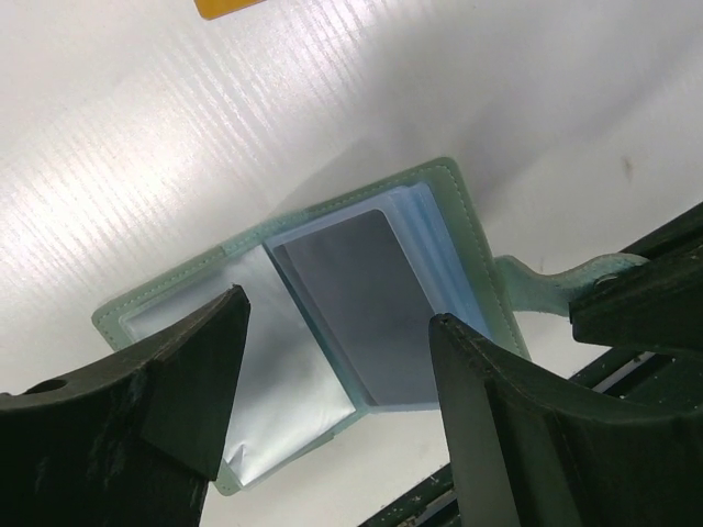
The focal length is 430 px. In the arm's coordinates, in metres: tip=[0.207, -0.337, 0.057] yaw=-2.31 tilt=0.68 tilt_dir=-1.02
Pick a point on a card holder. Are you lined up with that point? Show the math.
Card holder: at (345, 277)
Going straight down, the gripper lands at: (325, 302)
Gap right in the picture ≈ 0.007 m
Gap up in the picture ≈ 0.013 m
Picture right, in the arm's axes = (cos(yaw), sin(yaw)) = (cos(-2.31), sin(-2.31)) = (-0.674, -0.739)
Picture up, in the arm's axes = (-sin(yaw), cos(yaw)) = (0.739, -0.674)
Move = gap right × picture right + gap up × picture up = 0.007 × (-0.674, -0.739) + 0.013 × (0.739, -0.674) = (0.005, -0.014) m
Target = tip + move = (0.207, -0.337) + (0.005, -0.014) = (0.212, -0.351) m
Length of the move = √(0.005² + (-0.014)²) = 0.015 m
Lined up (within 0.02 m)? 0.015 < 0.02, so yes
